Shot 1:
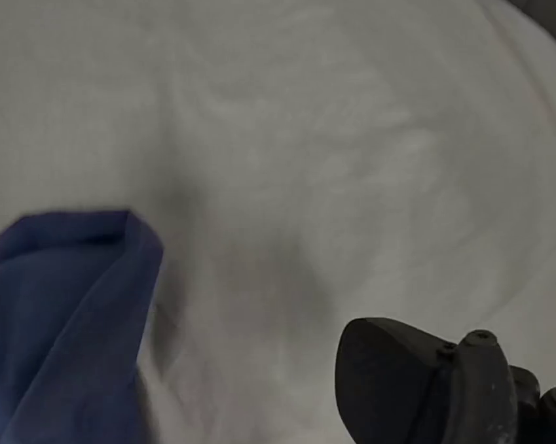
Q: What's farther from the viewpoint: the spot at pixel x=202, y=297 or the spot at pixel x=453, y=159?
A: the spot at pixel x=453, y=159
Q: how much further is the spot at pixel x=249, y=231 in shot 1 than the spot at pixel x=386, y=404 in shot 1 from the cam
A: about 11.2 centimeters
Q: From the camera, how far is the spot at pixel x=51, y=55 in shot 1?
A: about 21.7 centimeters
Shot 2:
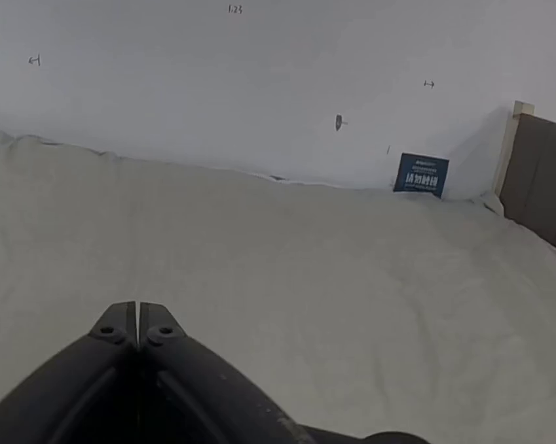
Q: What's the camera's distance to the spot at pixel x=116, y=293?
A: about 45.9 centimeters
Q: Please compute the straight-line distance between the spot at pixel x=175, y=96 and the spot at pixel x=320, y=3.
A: about 50.4 centimeters
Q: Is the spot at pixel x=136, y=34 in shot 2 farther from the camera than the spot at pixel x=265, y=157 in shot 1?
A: yes
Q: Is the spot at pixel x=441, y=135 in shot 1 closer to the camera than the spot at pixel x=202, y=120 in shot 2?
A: yes
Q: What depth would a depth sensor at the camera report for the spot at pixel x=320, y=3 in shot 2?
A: about 93.1 centimeters
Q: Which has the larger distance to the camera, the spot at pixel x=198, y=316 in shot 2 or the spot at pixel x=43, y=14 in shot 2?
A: the spot at pixel x=43, y=14 in shot 2
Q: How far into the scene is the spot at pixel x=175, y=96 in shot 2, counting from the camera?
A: about 100.2 centimeters
